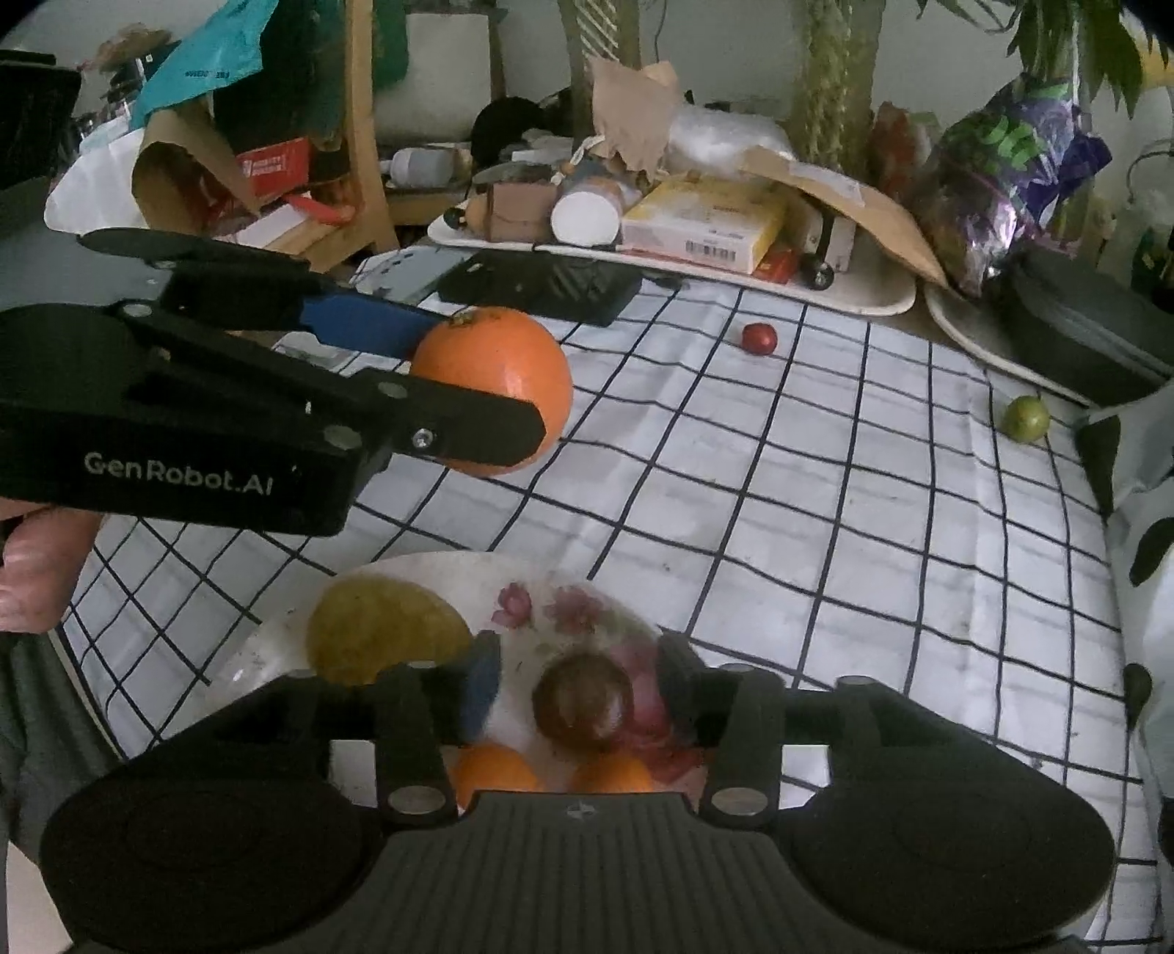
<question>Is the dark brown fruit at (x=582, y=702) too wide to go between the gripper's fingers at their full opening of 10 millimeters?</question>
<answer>Yes.</answer>
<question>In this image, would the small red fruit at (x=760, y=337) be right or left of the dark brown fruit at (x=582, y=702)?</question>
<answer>Right.</answer>
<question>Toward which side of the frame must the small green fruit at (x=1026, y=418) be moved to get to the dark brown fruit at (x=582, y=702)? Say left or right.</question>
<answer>Left.</answer>
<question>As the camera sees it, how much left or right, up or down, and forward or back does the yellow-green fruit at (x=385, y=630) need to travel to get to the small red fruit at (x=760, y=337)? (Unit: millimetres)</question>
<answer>Right: 166 millimeters / up: 140 millimeters / forward: 150 millimeters.</answer>
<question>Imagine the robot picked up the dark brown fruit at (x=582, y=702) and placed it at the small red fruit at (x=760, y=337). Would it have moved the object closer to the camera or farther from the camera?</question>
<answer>Farther.</answer>
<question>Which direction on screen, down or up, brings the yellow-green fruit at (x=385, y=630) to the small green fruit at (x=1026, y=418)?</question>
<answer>Up.</answer>
